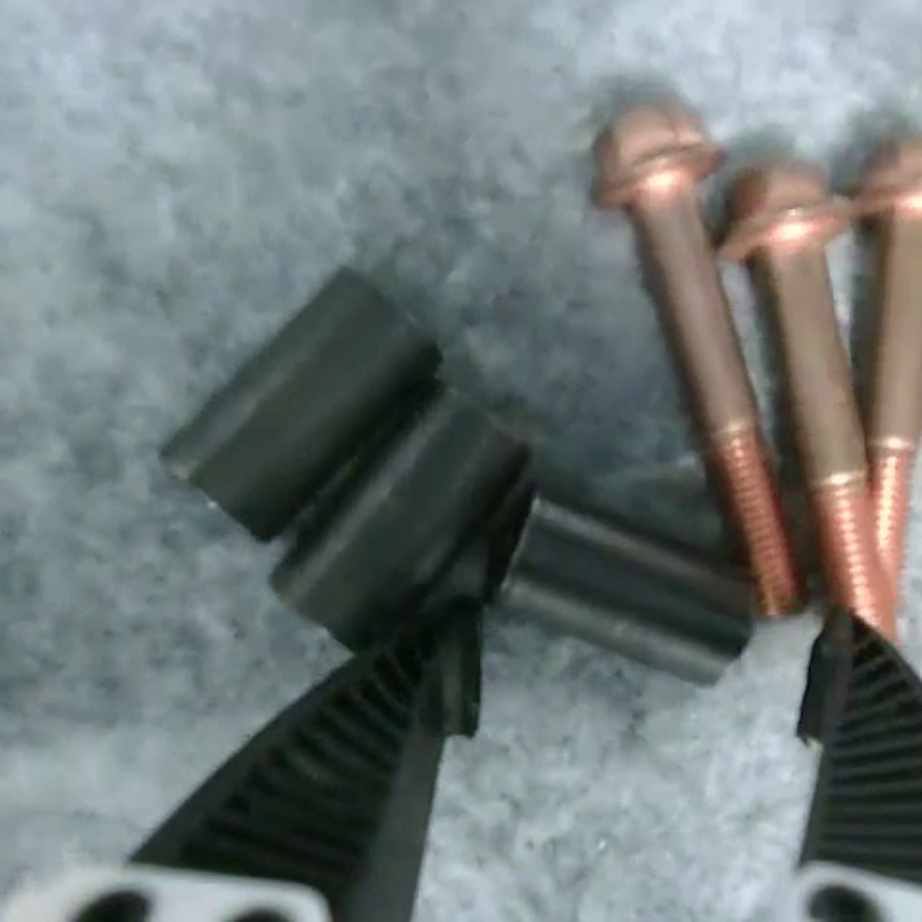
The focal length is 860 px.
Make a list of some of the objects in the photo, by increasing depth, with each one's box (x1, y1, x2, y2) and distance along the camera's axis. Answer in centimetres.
- black metal cylinder: [161, 269, 440, 540]; 10.6 cm
- black metal cylinder: [271, 386, 526, 649]; 10.7 cm
- black metal cylinder: [497, 492, 755, 684]; 11.3 cm
- copper flange bolt: [594, 104, 803, 617]; 11.9 cm
- copper flange bolt: [720, 163, 895, 640]; 12.3 cm

